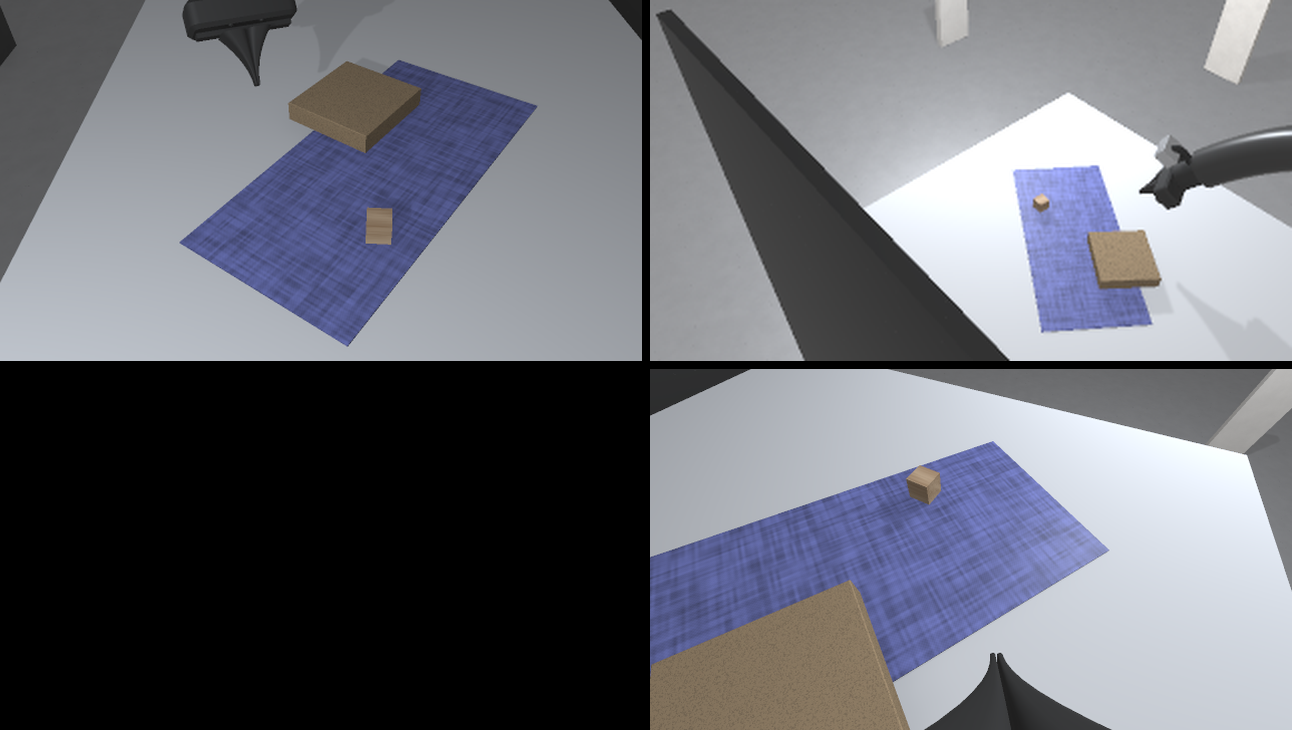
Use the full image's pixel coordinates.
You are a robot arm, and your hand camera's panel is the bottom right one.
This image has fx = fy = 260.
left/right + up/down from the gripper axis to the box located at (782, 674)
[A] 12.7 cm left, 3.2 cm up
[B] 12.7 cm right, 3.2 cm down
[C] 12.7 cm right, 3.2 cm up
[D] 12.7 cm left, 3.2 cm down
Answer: D
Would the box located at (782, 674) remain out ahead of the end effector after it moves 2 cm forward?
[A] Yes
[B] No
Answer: A
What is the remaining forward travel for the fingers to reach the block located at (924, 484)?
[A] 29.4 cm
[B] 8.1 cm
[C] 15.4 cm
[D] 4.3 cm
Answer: C
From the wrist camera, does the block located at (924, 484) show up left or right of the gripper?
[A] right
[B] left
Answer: B
